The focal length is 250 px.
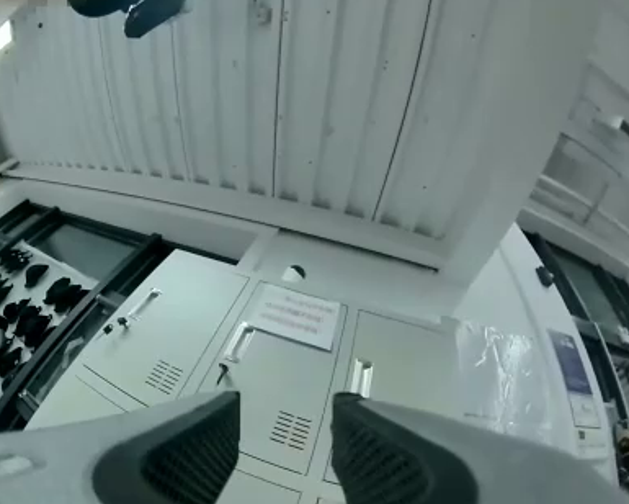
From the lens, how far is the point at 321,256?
1.545m

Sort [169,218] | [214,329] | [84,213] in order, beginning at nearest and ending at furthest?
1. [214,329]
2. [169,218]
3. [84,213]

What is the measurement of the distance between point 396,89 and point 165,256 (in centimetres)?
204.8

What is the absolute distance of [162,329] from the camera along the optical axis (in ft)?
1.689

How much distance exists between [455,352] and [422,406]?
7.73 inches

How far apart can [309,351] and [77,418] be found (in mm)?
540

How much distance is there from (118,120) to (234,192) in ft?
4.080

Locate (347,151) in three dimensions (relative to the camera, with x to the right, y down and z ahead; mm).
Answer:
(206, -615, 1468)

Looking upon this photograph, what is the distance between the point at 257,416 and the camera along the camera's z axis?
1.350ft

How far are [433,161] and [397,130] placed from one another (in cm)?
27.8

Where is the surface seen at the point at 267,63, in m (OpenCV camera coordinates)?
(-0.245, -1.089, 1.220)

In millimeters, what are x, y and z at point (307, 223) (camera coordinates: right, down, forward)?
(-42, -190, 1633)

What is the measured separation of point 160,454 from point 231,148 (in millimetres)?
1819

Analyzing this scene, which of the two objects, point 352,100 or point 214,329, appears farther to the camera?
point 352,100

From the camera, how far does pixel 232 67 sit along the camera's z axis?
1.259m

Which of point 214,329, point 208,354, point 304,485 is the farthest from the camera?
point 214,329

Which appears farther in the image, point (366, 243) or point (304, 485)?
point (366, 243)

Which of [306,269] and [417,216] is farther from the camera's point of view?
[417,216]

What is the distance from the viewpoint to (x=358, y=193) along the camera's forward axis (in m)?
1.616

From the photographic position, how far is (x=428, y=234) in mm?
1656

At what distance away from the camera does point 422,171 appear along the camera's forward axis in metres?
1.419

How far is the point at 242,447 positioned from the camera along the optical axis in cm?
36.1

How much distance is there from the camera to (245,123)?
147.4 centimetres
